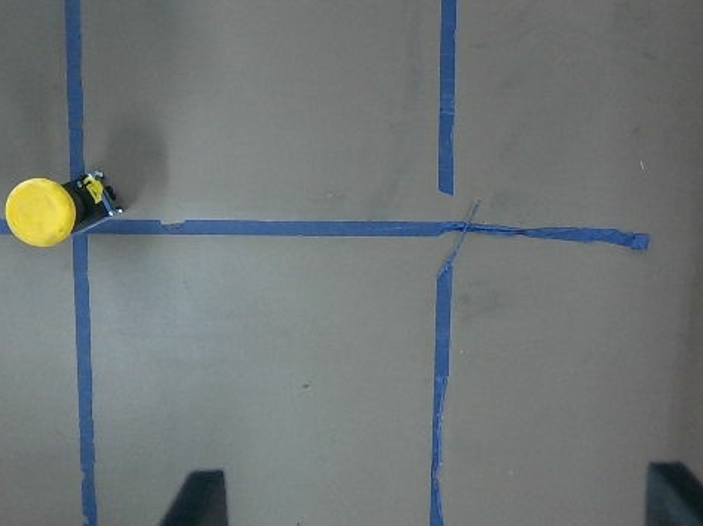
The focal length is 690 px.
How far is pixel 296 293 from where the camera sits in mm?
466

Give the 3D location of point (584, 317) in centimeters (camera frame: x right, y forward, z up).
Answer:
(15.7, 46.1, -3.7)

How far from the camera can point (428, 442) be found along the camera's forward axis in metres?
0.48

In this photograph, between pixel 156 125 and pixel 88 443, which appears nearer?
pixel 156 125

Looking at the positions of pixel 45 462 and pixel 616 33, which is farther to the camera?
pixel 45 462

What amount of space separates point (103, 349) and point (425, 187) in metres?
0.24

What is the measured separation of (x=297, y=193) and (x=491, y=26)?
165 mm

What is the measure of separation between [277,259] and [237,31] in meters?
0.15

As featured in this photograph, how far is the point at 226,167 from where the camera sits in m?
0.45

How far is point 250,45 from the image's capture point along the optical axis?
44.0cm

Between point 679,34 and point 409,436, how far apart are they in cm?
31.9

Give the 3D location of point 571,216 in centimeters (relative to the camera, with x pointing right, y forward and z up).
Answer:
(14.5, 45.0, 3.1)

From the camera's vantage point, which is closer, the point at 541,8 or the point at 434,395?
the point at 541,8

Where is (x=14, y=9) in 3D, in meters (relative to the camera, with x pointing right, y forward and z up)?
(-0.215, 0.442, 0.162)

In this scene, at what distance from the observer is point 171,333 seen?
474mm

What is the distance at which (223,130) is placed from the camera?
45.0 cm

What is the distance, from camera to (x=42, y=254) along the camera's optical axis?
46.8cm

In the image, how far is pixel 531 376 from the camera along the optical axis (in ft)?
1.54

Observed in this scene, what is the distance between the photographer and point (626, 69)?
1.419 ft

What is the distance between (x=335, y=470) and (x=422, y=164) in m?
0.22

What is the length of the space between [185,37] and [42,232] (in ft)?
0.50
